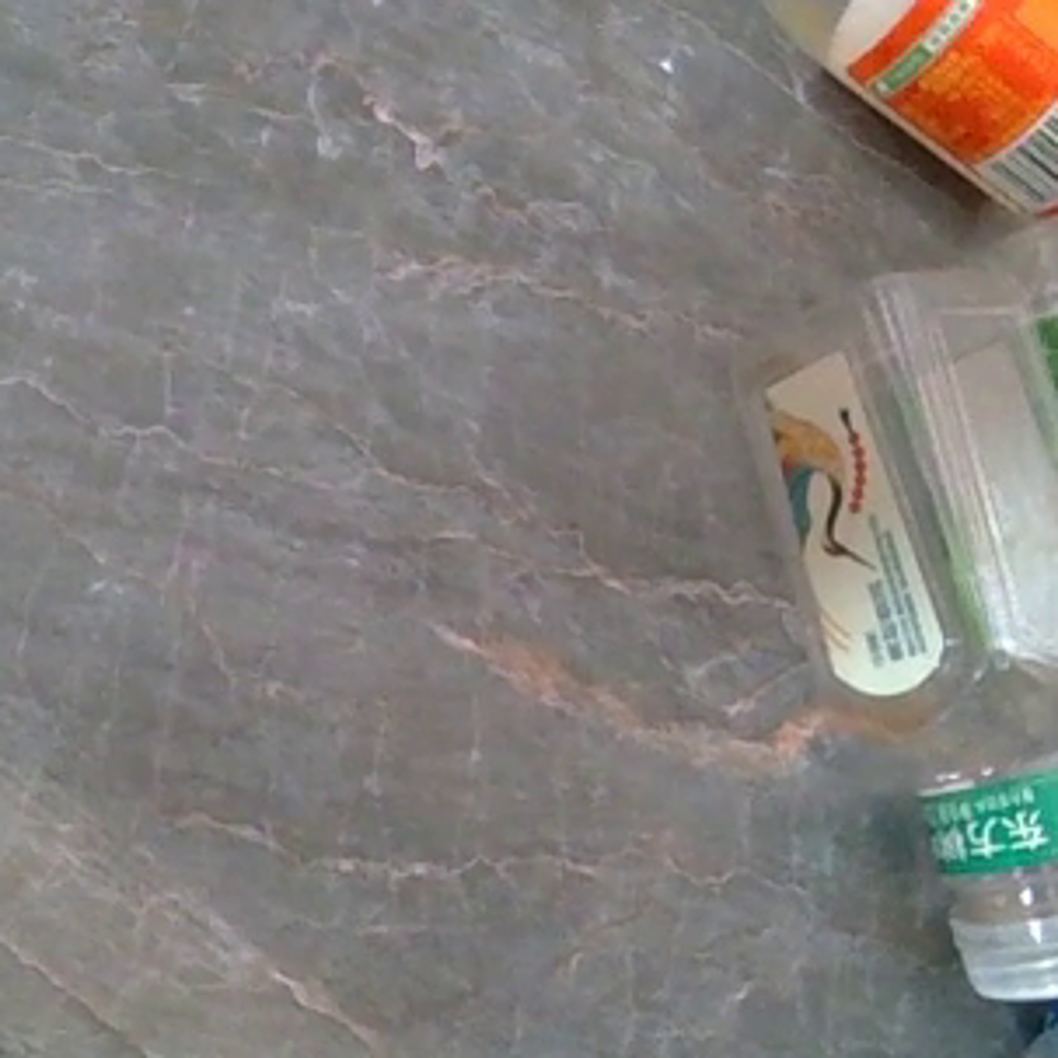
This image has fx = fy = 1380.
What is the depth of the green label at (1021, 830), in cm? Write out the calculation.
Actual span ≈ 1.9 cm
Endpoints: (1011, 780), (1029, 869)
Apparent span = √((1029 - 1011)² + (869 - 780)²) = 91 px
Depth = focal length · actual span / apparent span = 1380 · 1.9 / 91 = 28.8 cm
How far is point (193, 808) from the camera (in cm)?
25.3
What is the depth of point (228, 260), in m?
0.29
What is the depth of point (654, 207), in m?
0.35
